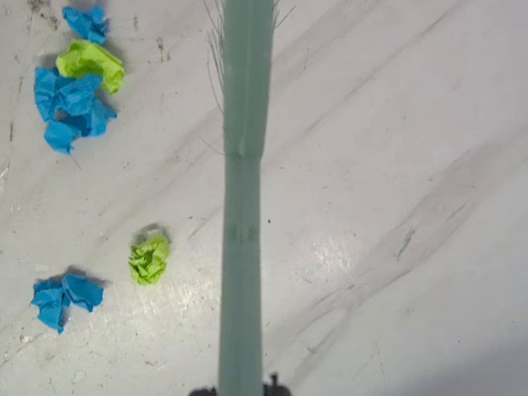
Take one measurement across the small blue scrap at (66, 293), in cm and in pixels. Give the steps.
Actual size ~ 3.7 cm
Edges: (38, 314), (88, 279)
Apparent size = sqrt((88 - 38)**2 + (314 - 279)**2) = 61 px
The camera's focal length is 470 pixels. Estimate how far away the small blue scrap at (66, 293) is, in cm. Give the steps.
Distance = focal length * actual size / apparent size = 470 * 3.7 / 61 = 28.5 cm
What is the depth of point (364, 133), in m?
0.284
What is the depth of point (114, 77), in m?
0.267
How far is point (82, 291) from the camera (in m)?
0.289
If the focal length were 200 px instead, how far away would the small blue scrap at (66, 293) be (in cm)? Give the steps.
Distance = focal length * actual size / apparent size = 200 * 3.7 / 61 = 12.1 cm
